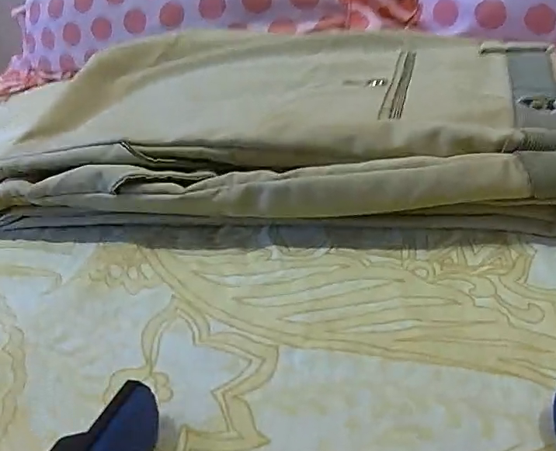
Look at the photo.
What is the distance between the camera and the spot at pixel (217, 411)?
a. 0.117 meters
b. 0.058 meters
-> a. 0.117 meters
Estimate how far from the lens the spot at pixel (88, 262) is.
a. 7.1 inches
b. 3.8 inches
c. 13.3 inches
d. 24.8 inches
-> a. 7.1 inches
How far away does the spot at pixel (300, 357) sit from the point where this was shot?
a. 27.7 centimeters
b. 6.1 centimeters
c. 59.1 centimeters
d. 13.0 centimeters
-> d. 13.0 centimeters
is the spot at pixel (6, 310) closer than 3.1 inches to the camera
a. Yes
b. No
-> b. No
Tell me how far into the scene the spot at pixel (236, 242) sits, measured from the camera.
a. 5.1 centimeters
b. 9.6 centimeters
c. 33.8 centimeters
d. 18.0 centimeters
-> d. 18.0 centimeters
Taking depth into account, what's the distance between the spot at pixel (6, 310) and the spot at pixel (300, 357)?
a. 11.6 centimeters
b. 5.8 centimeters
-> a. 11.6 centimeters
